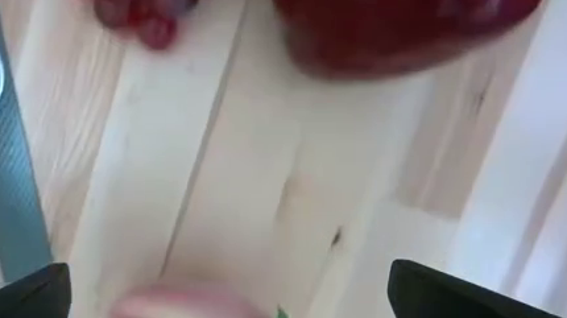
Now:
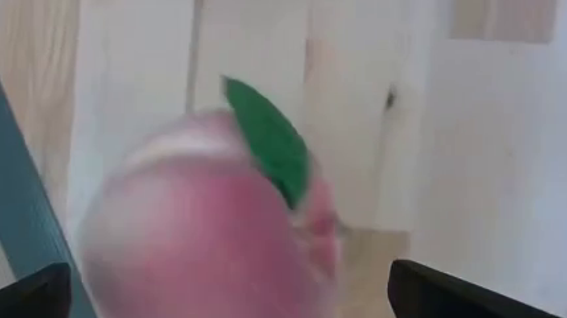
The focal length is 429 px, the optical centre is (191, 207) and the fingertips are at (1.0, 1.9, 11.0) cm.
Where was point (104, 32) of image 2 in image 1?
[128, 131]
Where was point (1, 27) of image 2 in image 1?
[40, 105]
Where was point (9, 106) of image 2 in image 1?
[34, 174]
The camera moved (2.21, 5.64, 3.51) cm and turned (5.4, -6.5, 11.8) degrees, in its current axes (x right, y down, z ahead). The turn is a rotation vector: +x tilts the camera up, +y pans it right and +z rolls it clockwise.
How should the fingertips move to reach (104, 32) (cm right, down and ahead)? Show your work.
In image 1: (128, 131)
Lens distortion: small
Corrected for the turn = (128, 131) rotated by (-5.4, 6.5, -11.8) degrees = (167, 182)
Parallax in y = 182 - 32 = 150 px
Pixels from centre = 182 - 207 = -25 px
Depth = (focal length × move down - pixels from centre × move ahead) / parallax = (429 × 5.64 - (-25) × 3.51) / 150 = (2419.56 - (-87.75)) / 150 = 2507.31 / 150 = 16.7 cm
Right of the camera = (x - centre x) × depth / focal length = (104 - 191) × 16.7 / 429 = -3.4 cm
Down from the camera = (y - centre y) × depth / focal length = (32 - 207) × 16.7 / 429 = -6.8 cm
Offset = (right, down, depth) - fingertips = (-3.4, -6.8, 16.7) - (1.0, 1.9, 11.0) = (-4.4, -8.7, 5.7) cm
Would the fingertips close on that exact spot? no
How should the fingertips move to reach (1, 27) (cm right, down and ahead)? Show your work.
In image 1: (40, 105)
Lens distortion: small
Corrected for the turn = (40, 105) rotated by (-5.4, 6.5, -11.8) degrees = (82, 176)
Parallax in y = 176 - 27 = 149 px
Pixels from centre = 176 - 207 = -31 px
Depth = (focal length × move down - pixels from centre × move ahead) / parallax = (429 × 5.64 - (-31) × 3.51) / 149 = (2419.56 - (-108.81)) / 149 = 2528.37 / 149 = 17.0 cm
Right of the camera = (x - centre x) × depth / focal length = (1 - 191) × 17.0 / 429 = -7.5 cm
Down from the camera = (y - centre y) × depth / focal length = (27 - 207) × 17.0 / 429 = -7.1 cm
Offset = (right, down, depth) - fingertips = (-7.5, -7.1, 17.0) - (1.0, 1.9, 11.0) = (-8.5, -9.0, 6.0) cm
Would the fingertips close on that exact spot? no
